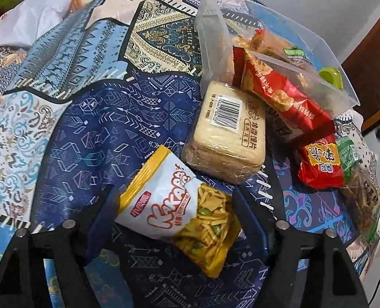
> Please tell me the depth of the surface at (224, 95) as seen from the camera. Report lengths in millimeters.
Approximately 144 millimeters
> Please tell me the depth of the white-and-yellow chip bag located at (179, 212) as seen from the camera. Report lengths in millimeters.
Approximately 110 millimeters
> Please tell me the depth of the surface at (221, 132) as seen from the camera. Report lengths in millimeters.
Approximately 123 millimeters
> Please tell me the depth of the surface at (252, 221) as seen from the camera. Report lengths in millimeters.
Approximately 84 millimeters
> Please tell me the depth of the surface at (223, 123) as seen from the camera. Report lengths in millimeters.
Approximately 128 millimeters
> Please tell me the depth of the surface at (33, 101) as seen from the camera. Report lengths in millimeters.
Approximately 142 millimeters
